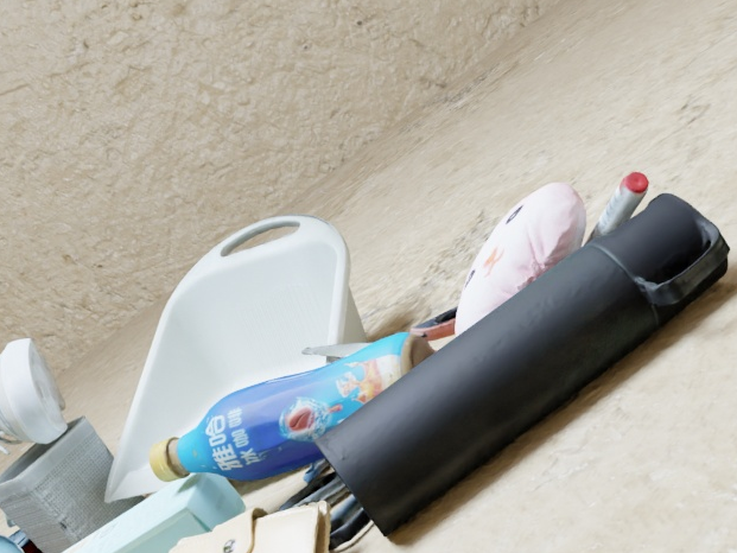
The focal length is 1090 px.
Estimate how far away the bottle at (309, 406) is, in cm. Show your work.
Opposite edges: (149, 458), (432, 353)
Real size parallel to the image plane ≈ 20.3 cm
Size in the image = √((432 - 149)² + (458 - 353)²) = 302 px
Depth = focal length · real size / size in the image = 1090 · 20.3 / 302 = 73.3 cm
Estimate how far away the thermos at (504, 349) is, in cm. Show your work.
Opposite edges: (349, 490), (710, 220)
Real size parallel to the image plane ≈ 25.0 cm
Size in the image = √((710 - 349)² + (490 - 220)²) = 451 px
Depth = focal length · real size / size in the image = 1090 · 25.0 / 451 = 60.4 cm
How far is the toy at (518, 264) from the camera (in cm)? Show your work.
Opposite edges: (456, 307), (585, 212)
Real size parallel to the image plane ≈ 10.5 cm
Size in the image = √((585 - 456)² + (307 - 212)²) = 160 px
Depth = focal length · real size / size in the image = 1090 · 10.5 / 160 = 71.5 cm
